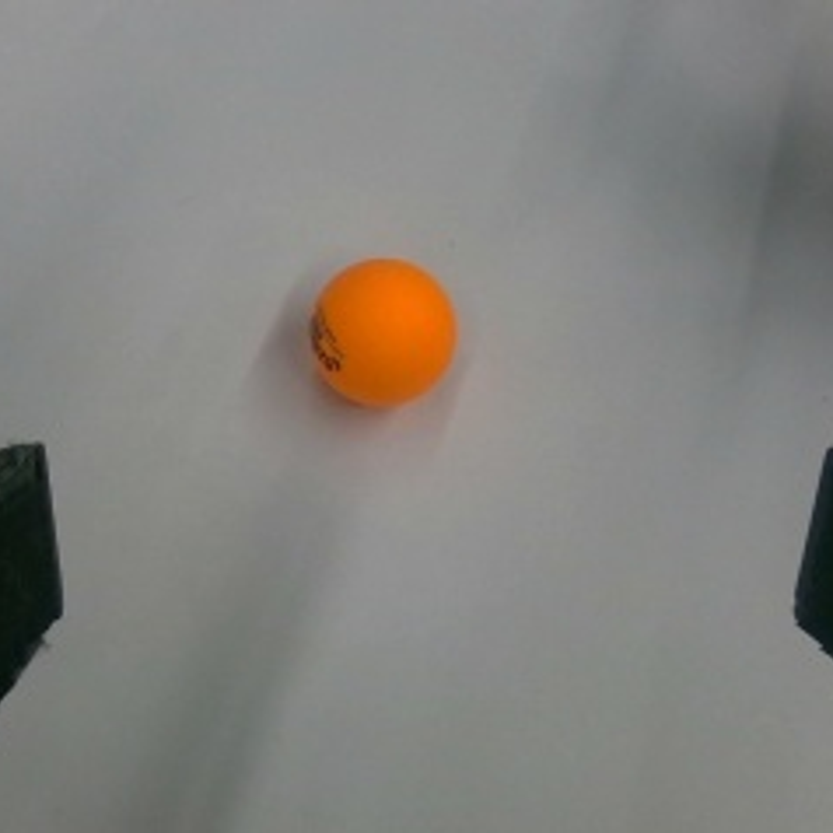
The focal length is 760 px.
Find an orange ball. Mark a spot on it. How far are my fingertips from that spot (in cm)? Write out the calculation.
Where the fingertips would meet: pixel (425, 470), depth ≈ 11.4 cm
Orange ball: pixel (383, 330), depth ≈ 19.6 cm
Forward = object depth - fingertip depth = 19.6 - 11.4 = 8.2 cm
Right of the fingertips ≈ -0.4 cm
Down from the fingertips ≈ -3.1 cm
Distance = √(forward² + right² + down²) = √(8.2² + (-0.4)² + (-3.1)²) = 8.8 cm
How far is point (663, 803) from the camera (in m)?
0.199
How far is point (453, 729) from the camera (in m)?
0.198
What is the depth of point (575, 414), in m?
0.239
